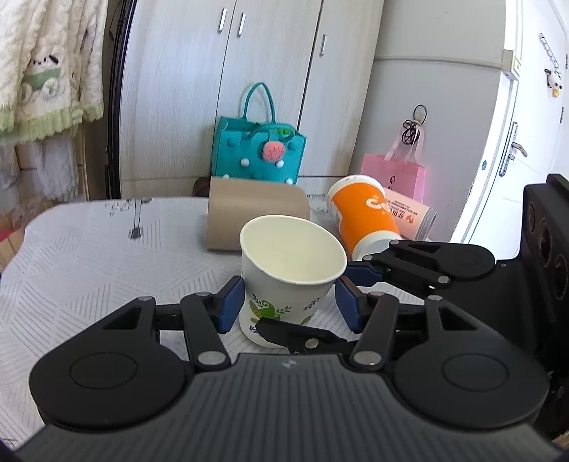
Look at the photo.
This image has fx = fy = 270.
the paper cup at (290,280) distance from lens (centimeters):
13.2
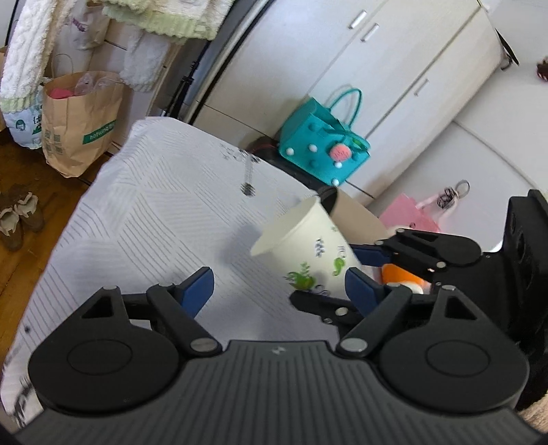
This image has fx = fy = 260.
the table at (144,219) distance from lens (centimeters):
19.2
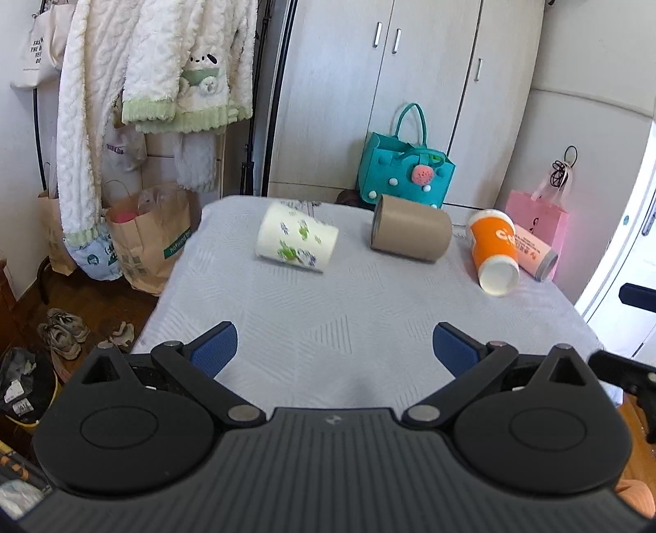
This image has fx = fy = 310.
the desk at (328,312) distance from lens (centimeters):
29.6
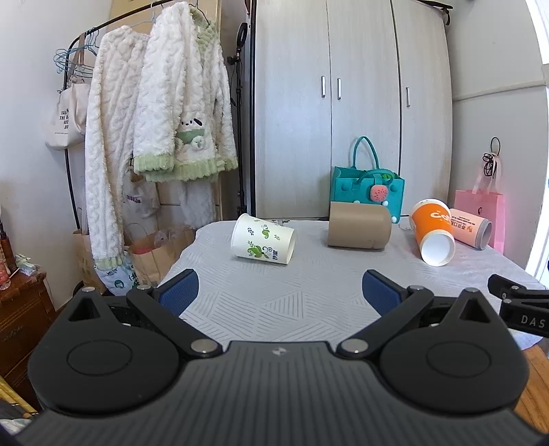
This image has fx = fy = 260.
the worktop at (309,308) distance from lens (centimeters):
26.3
